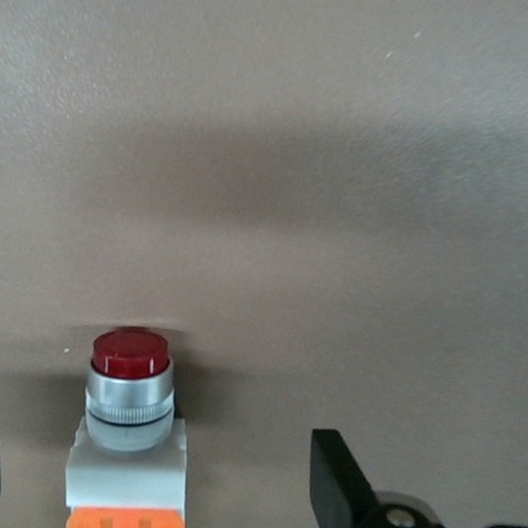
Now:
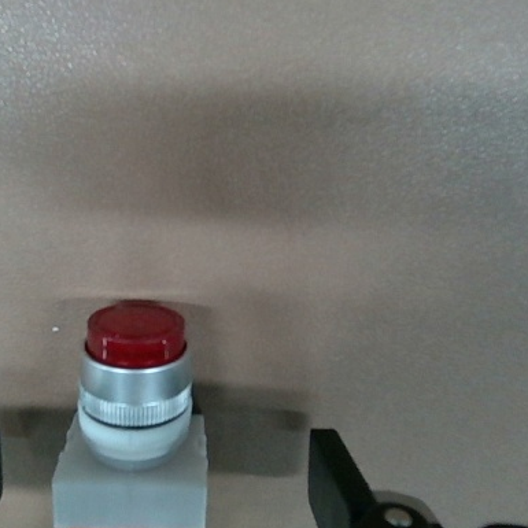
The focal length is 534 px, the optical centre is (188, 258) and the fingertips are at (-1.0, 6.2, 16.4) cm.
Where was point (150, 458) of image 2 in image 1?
[141, 449]
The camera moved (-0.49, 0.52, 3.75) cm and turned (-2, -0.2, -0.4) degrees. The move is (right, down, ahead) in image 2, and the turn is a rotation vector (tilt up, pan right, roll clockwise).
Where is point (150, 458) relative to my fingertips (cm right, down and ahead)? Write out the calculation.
Same point in image 1: (141, 449)
Lens distortion: small
Without the rotation = (141, 449) rotated by (2, 0.2, 0.4) degrees = (142, 428)
Parallax in y = 428 - 458 = -30 px
Pixels from centre = 428 - 258 = 170 px
Depth = (focal length · move down - pixels from centre · move ahead) / parallax = (534 · 0.52 - 170 · 3.75) / (-30) = (277.68 - 637.5) / (-30) = -359.82 / (-30) = 12.0 cm
Right of the camera = (x - centre x) · depth / focal length = (150 - 188) · 12.0 / 534 = -0.9 cm
Down from the camera = (y - centre y) · depth / focal length = (458 - 258) · 12.0 / 534 = 4.5 cm
From the fingertips = (right, down, depth) - fingertips = (-0.9, 4.5, 12.0) - (-1.0, 6.2, 16.4) = (0.1, -1.7, -4.4) cm
Would the fingertips close on that exact spot? no
